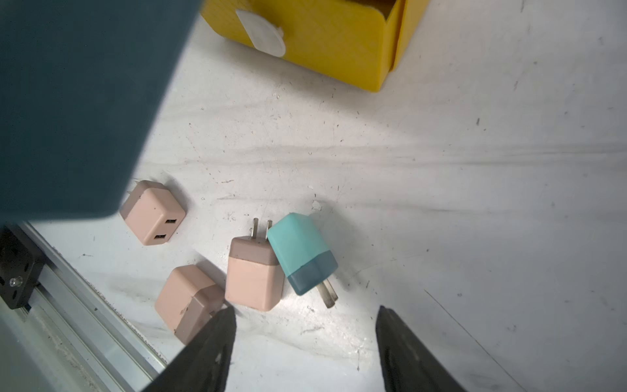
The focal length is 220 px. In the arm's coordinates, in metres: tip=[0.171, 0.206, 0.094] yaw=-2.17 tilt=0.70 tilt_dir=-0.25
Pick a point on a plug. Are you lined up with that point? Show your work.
Plug: pixel (305, 257)
Spot straight below the gripper: (333, 290)
Offset right in the image ≈ -0.012 m
Offset up in the image ≈ 0.022 m
Image right, in the arm's axes = (cos(yaw), sin(yaw)) = (cos(-2.17), sin(-2.17)) = (-0.564, -0.826)
Image up, in the arm's axes = (-sin(yaw), cos(yaw)) = (0.826, -0.564)
Move = offset right × image right + offset up × image up = -0.012 × (-0.564, -0.826) + 0.022 × (0.826, -0.564) = (0.025, -0.002) m
Goal = tip + move = (0.171, 0.206) + (0.025, -0.002) = (0.196, 0.204) m
Length of the move = √(0.025² + (-0.002)²) = 0.025 m
Lined up (within 0.02 m)? 0.025 ≥ 0.02, so no
